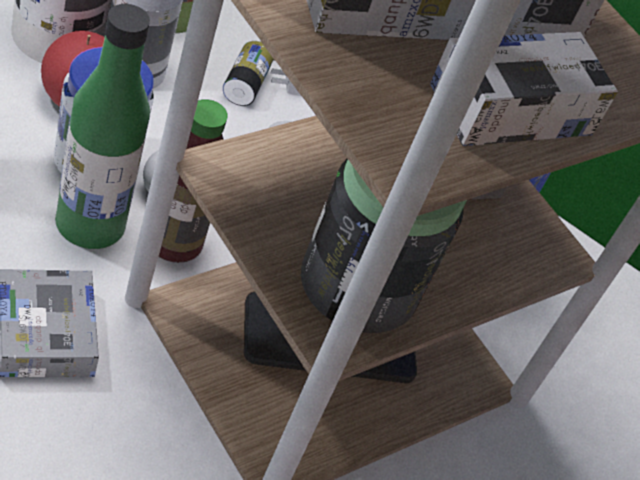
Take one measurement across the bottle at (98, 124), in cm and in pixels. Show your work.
Physical size ≈ 5.9 cm
Edges: (70, 120), (146, 132)
Apparent size = √((146 - 70)² + (132 - 120)²) = 77 px
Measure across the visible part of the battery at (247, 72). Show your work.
Physical size ≈ 3.1 cm
Edges: (233, 66), (263, 80)
Apparent size = √((263 - 233)² + (80 - 66)²) = 33 px
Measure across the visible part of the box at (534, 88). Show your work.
Physical size ≈ 6.3 cm
Edges: (530, 34), (539, 139)
Apparent size = √((539 - 530)² + (139 - 34)²) = 105 px
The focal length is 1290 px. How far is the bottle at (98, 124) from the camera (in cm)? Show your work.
Depth = focal length × physical size / apparent size = 1290 × 5.9 / 77 = 98.8 cm
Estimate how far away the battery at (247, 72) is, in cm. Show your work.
Depth = focal length × physical size / apparent size = 1290 × 3.1 / 33 = 121.2 cm
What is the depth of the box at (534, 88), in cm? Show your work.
Depth = focal length × physical size / apparent size = 1290 × 6.3 / 105 = 77.4 cm
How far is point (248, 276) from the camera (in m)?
0.881
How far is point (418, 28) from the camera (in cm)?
80.4
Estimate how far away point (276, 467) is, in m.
0.905
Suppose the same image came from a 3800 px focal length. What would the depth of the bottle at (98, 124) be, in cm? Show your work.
Depth = focal length × physical size / apparent size = 3800 × 5.9 / 77 = 291.2 cm
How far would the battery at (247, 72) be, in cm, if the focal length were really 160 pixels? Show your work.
Depth = focal length × physical size / apparent size = 160 × 3.1 / 33 = 15.0 cm
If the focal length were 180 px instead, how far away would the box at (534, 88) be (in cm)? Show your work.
Depth = focal length × physical size / apparent size = 180 × 6.3 / 105 = 10.8 cm
